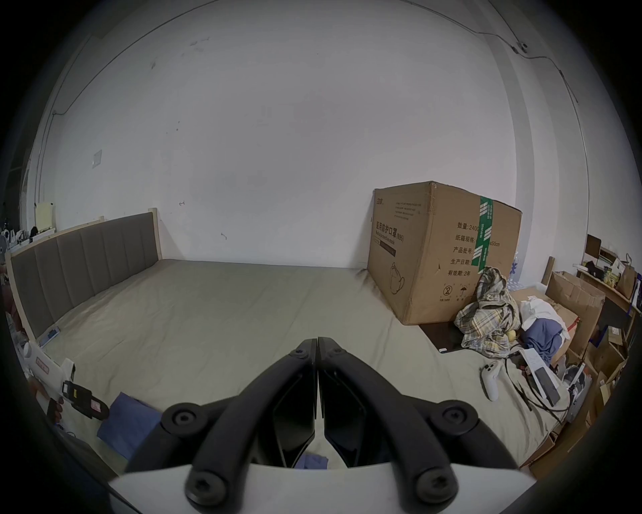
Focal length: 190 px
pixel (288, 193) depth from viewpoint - 105 centimetres
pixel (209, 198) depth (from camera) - 104 centimetres
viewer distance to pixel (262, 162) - 99 centimetres
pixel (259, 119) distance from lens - 91 centimetres
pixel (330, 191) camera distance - 104 centimetres
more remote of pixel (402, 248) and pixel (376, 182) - pixel (376, 182)
